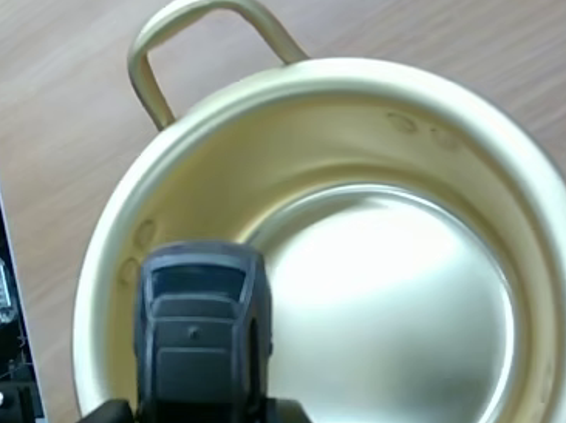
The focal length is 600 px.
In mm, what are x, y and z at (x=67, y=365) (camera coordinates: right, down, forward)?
(-107, 76, 288)

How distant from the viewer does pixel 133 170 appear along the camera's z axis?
216 mm

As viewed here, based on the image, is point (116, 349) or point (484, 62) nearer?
point (116, 349)

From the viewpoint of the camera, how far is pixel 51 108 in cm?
33.5

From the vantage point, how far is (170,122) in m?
0.22

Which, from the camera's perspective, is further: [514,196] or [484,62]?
[484,62]

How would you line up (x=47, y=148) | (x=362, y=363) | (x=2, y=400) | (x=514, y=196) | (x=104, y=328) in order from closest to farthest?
(x=514, y=196) < (x=104, y=328) < (x=362, y=363) < (x=2, y=400) < (x=47, y=148)

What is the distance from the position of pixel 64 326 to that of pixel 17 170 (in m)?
0.10

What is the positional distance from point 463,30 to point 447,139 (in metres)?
0.09

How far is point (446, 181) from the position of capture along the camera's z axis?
0.740 feet

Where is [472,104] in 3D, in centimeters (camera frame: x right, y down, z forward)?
(5.4, -3.0, 17.6)

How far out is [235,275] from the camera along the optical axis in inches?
4.28

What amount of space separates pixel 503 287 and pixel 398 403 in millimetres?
58

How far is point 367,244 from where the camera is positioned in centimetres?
24.4

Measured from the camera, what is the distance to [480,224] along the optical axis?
22.4cm

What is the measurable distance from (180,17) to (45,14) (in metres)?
0.20

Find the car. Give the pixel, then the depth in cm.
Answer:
(204,332), 10.3 cm

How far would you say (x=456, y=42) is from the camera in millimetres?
255
